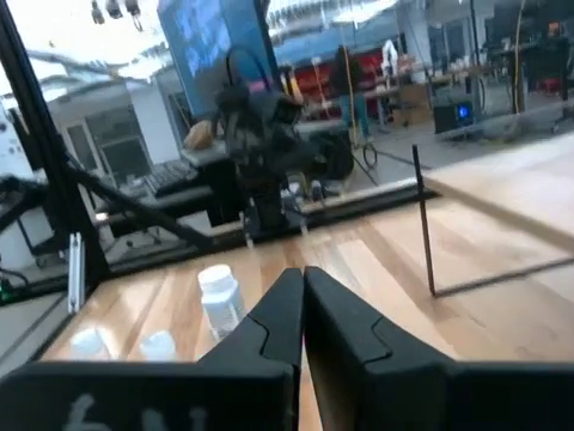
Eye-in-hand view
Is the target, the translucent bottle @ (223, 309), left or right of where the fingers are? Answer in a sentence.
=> With the gripper as reference, the translucent bottle @ (223, 309) sits to the left.
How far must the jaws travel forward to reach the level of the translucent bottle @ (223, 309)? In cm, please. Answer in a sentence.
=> The axial distance from the jaws to the translucent bottle @ (223, 309) is 28.3 cm.
